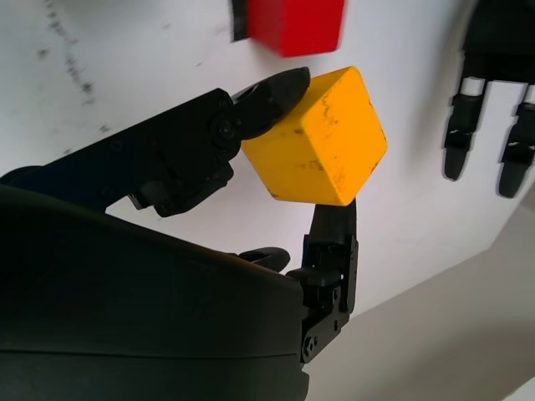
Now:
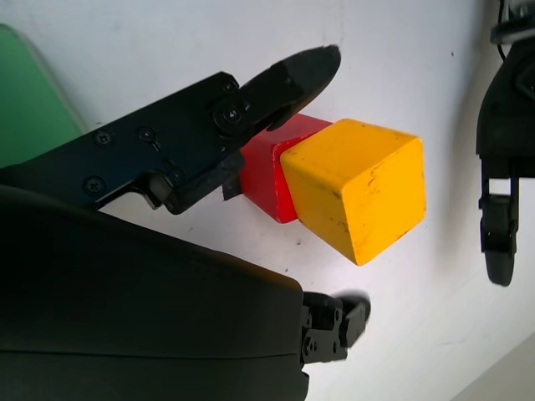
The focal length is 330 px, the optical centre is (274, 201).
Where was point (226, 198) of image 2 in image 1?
[234, 39]
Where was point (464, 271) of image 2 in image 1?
[434, 177]
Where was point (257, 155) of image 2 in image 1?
out of view
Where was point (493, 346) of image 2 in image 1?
[444, 257]
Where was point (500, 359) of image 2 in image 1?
[447, 271]
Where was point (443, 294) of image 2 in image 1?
[411, 194]
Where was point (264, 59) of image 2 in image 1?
out of view
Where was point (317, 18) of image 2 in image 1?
out of view
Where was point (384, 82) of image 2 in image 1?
out of view
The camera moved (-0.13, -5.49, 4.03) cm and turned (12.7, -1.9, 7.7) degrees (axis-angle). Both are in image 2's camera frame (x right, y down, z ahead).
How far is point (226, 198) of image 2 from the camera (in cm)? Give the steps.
Same point in image 1: (234, 39)
Lens distortion: small
Without the rotation = (234, 39) rotated by (-12.7, 1.9, -7.7) degrees = (233, 128)
Shift in y = 128 - 198 = -70 px
Pixels from centre = 128 - 201 = -73 px
Depth = (focal length × move down - pixels from centre × move ahead) / shift = (330 × (-5.49) - (-73) × 4.03) / (-70) = (-1811.7 - (-294.19)) / (-70) = -1517.51 / (-70) = 21.7 cm
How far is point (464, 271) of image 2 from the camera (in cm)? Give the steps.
Same point in image 1: (434, 177)
Lens distortion: small
Without the rotation = (434, 177) rotated by (-12.7, 1.9, -7.7) degrees = (448, 228)
Shift in y = 228 - 271 = -43 px
Pixels from centre = 228 - 201 = 27 px
Depth = (focal length × move down - pixels from centre × move ahead) / shift = (330 × (-5.49) - 27 × 4.03) / (-43) = (-1811.7 - 108.81) / (-43) = -1920.51 / (-43) = 44.7 cm
